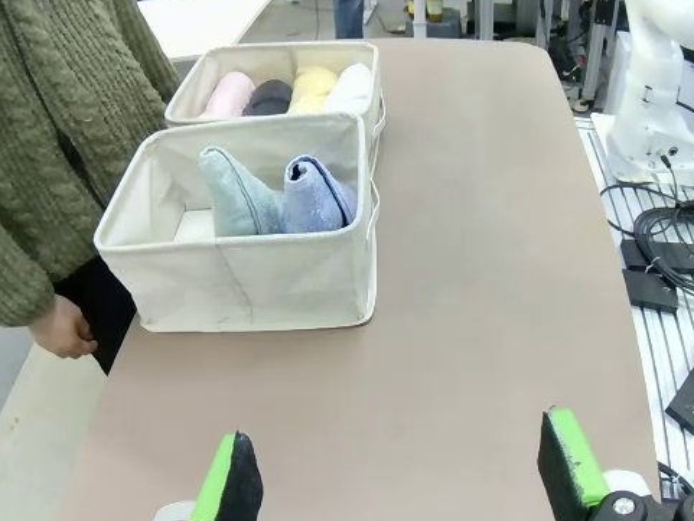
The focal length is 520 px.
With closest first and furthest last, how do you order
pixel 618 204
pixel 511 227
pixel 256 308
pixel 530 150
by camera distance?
pixel 256 308 → pixel 511 227 → pixel 530 150 → pixel 618 204

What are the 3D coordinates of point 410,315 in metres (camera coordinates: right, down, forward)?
(0.071, 0.061, 0.580)

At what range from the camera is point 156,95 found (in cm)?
72.8

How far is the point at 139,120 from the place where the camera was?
0.695 metres

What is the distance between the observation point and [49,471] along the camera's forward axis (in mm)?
1381

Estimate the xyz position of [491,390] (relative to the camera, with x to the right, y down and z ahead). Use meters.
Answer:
(0.147, 0.131, 0.509)

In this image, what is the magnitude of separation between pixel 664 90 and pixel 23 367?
83.28 inches

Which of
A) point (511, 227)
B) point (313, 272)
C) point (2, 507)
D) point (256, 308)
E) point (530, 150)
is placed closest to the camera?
point (313, 272)

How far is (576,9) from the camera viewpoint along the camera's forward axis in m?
2.517

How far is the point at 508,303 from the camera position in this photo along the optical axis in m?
0.579

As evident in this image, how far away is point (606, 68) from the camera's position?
8.036 ft

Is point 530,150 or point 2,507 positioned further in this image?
point 2,507

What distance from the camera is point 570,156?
0.755 m

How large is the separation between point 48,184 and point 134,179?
11.5 centimetres

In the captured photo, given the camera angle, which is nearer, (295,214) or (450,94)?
(295,214)

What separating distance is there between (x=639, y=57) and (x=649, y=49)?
0.027 metres

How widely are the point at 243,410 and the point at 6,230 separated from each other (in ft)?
1.239

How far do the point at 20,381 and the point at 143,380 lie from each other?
147.7cm

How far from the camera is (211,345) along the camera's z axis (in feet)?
1.886

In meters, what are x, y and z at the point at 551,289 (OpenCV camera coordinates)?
(0.243, 0.032, 0.588)

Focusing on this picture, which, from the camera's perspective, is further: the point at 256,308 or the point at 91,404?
the point at 91,404

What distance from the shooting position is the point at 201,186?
71.1 centimetres

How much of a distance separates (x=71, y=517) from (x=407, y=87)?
85.1cm
